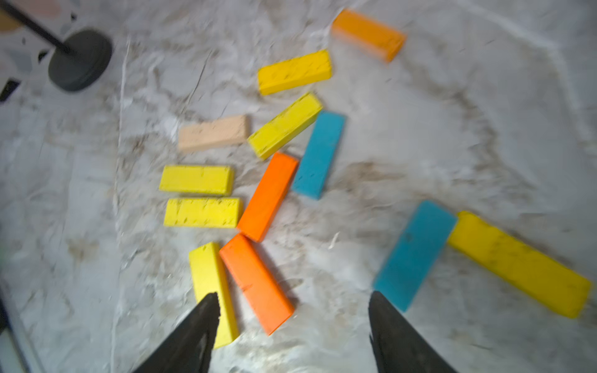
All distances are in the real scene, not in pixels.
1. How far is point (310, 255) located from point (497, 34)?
30.5 cm
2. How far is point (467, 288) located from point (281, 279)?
16.4 cm
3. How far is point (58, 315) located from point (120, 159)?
18.9 cm
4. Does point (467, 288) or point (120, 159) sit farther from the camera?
Point (120, 159)
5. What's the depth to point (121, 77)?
33.7 cm
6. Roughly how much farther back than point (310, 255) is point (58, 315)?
3.8 cm
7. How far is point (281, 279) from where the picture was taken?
21.1 cm
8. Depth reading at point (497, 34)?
23.1 cm
